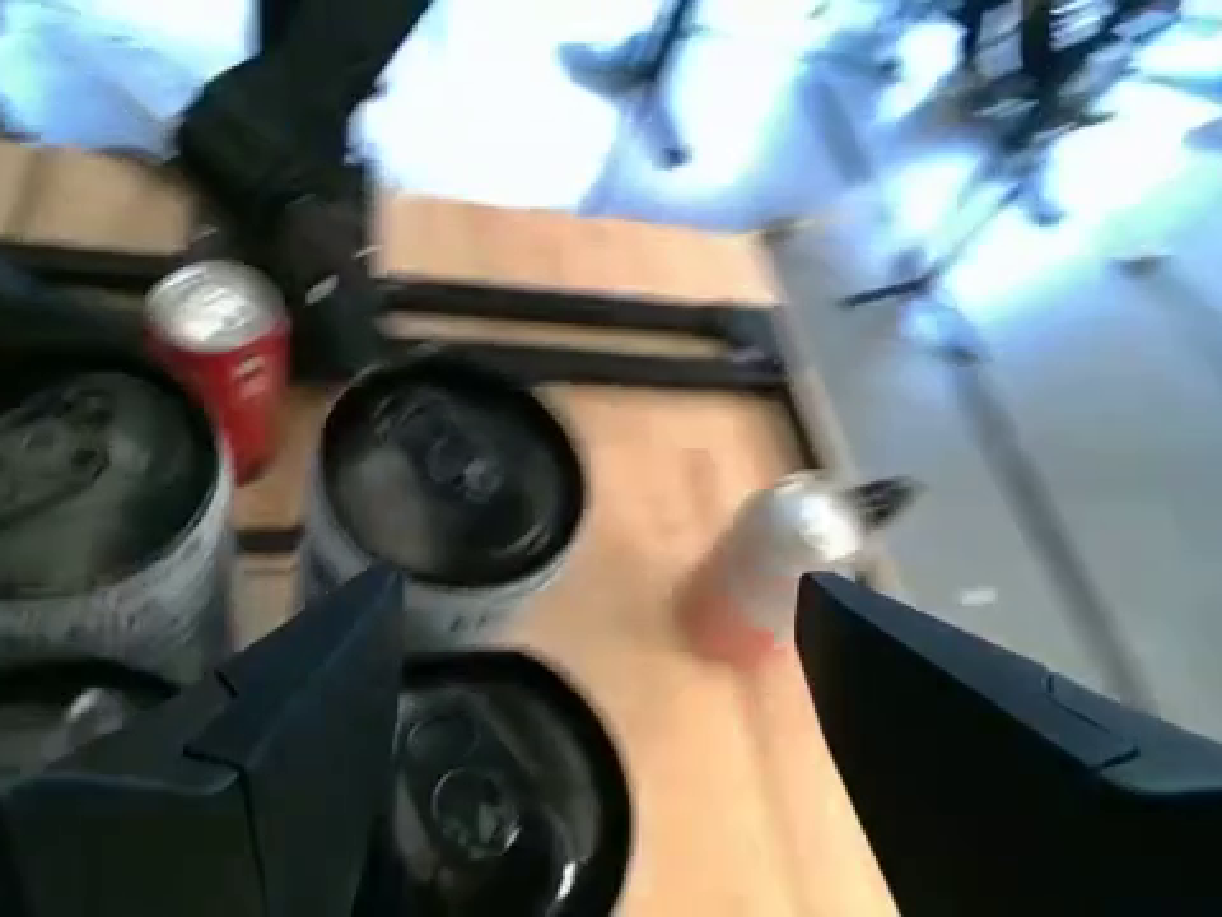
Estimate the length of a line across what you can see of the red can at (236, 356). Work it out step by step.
Actual size ~ 9.3 cm
Edges: (182, 268), (279, 424)
Size in the image = sqrt((279 - 182)**2 + (424 - 268)**2) = 184 px
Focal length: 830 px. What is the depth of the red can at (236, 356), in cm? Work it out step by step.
Depth = focal length * actual size / size in the image = 830 * 9.3 / 184 = 42.0 cm
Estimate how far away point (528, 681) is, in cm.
14.2
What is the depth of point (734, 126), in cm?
259.7
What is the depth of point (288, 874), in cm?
6.7
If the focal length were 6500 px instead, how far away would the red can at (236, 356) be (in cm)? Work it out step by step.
Depth = focal length * actual size / size in the image = 6500 * 9.3 / 184 = 328.5 cm
